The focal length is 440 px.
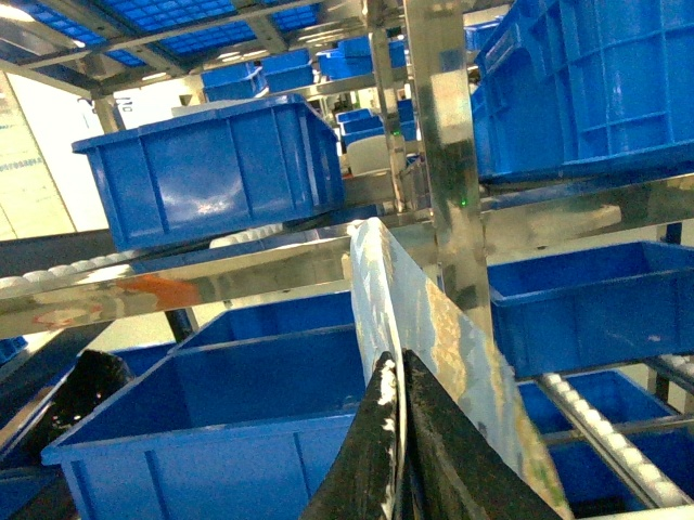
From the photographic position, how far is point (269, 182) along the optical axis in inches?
25.49

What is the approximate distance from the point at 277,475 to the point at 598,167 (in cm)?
47.5

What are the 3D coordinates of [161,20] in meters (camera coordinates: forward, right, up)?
(0.774, -0.356, 0.446)

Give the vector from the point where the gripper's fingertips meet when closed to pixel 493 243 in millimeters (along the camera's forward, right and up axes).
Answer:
(259, 102, 43)

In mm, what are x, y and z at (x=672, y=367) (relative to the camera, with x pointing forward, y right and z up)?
(820, 592, -189)

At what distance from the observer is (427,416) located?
0.248 feet

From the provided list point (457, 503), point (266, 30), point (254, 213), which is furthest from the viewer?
point (266, 30)

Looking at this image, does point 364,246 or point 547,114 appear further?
point 547,114

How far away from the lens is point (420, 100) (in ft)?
1.061

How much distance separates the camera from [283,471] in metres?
0.523

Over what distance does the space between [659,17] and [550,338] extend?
660mm

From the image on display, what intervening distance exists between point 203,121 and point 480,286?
475 millimetres

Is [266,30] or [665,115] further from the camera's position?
[266,30]

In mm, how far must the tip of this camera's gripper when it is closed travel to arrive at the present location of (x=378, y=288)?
21

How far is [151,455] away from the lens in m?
0.528

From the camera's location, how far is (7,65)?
0.782 meters

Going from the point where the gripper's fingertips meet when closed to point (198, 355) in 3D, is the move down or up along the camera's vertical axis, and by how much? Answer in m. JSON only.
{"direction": "down", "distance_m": 0.153}

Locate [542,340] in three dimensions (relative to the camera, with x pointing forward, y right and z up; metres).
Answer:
(0.862, 0.362, -0.144)

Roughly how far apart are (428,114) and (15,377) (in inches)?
31.32

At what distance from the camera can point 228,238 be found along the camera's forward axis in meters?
0.453

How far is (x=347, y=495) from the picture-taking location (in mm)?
61

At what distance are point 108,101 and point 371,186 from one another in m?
0.654

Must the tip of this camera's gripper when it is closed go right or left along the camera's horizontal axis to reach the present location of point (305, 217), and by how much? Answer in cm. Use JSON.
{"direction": "left", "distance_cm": 9.0}

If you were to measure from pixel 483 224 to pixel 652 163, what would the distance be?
0.132 m

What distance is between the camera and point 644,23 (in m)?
0.306

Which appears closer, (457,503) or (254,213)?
(457,503)

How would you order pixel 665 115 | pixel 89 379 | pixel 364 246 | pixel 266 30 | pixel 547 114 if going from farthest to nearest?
pixel 89 379
pixel 266 30
pixel 547 114
pixel 665 115
pixel 364 246
